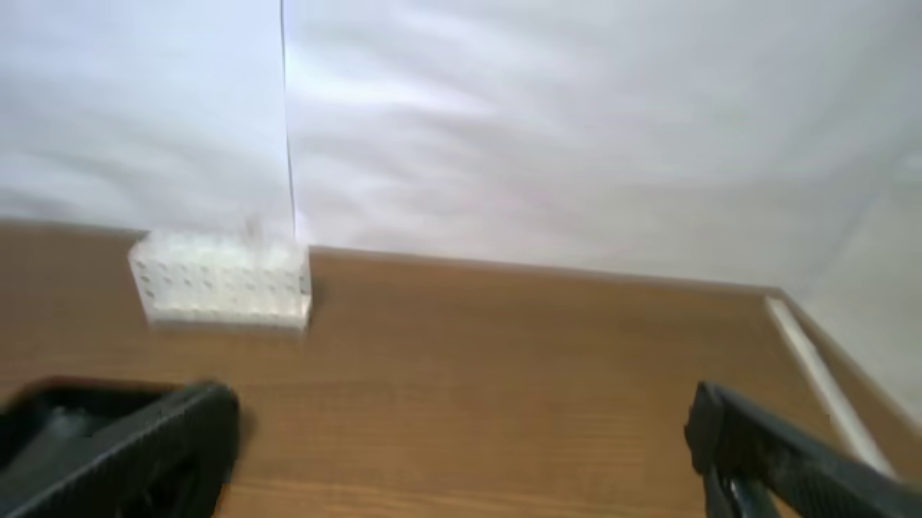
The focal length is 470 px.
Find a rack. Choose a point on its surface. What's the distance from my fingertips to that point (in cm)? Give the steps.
Where the fingertips would meet: pixel (460, 408), depth ≈ 9.9 cm
Rack: pixel (221, 278), depth ≈ 51.8 cm
Forward = object depth - fingertip depth = 51.8 - 9.9 = 41.9 cm
Right of the fingertips ≈ -26.2 cm
Down from the fingertips ≈ -1.4 cm
Distance = sqrt(forward^2 + right^2 + down^2) = sqrt(41.9^2 + (-26.2)^2 + (-1.4)^2) = 49.4 cm
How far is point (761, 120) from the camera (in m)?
0.594
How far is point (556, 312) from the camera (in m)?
0.635
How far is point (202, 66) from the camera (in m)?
0.581
